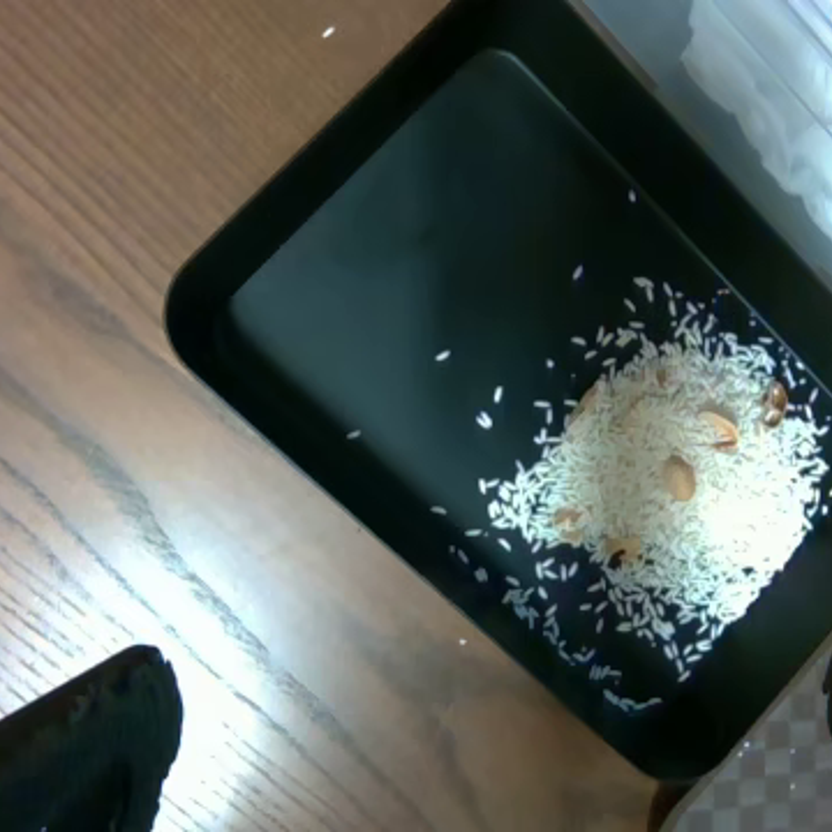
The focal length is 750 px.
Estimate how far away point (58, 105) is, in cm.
27.6
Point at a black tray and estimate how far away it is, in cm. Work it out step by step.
Location: (377, 255)
Edges: (324, 129), (829, 634)
Span in the image = √((829 - 324)² + (634 - 129)²) = 714 px
True span ≈ 28.2 cm
Depth = focal length × true span / span in the image = 750 × 28.2 / 714 = 29.6 cm
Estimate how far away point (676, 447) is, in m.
0.323
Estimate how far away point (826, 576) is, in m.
0.327
